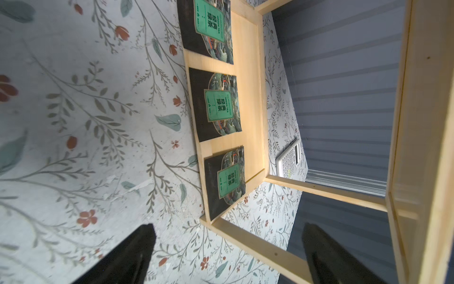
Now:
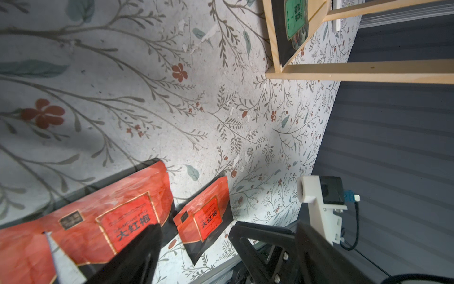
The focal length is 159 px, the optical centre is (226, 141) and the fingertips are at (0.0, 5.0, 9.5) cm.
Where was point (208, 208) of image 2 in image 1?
out of view
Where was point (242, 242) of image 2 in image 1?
out of view
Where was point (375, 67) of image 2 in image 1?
[278, 254]
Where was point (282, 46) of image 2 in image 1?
[213, 203]
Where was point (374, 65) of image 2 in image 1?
[278, 251]
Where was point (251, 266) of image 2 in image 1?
out of view
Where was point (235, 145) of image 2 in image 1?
out of view
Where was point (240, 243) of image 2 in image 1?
out of view
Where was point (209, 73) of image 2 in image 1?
[127, 218]
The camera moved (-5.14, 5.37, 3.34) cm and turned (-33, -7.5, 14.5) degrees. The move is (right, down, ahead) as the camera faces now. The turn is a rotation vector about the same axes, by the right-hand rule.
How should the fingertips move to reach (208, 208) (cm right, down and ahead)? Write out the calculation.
Match in image 1: out of view, so can't triangulate
Estimated depth ≈ 19.9 cm
Right of the camera ≈ -2.2 cm
Down from the camera ≈ 7.8 cm
From the fingertips = (right, down, depth) − fingertips = (-2.2, 7.8, 19.9) − (0.0, 5.0, 9.5) = (-2.2, 2.8, 10.4) cm
Between the fingers? no
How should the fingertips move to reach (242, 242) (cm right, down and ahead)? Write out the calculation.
Match in image 1: out of view, so can't triangulate
Estimated depth ≈ 19.8 cm
Right of the camera ≈ 2.0 cm
Down from the camera ≈ 11.7 cm
From the fingertips = (right, down, depth) − fingertips = (2.0, 11.7, 19.8) − (0.0, 5.0, 9.5) = (2.0, 6.7, 10.3) cm
Between the fingers? no
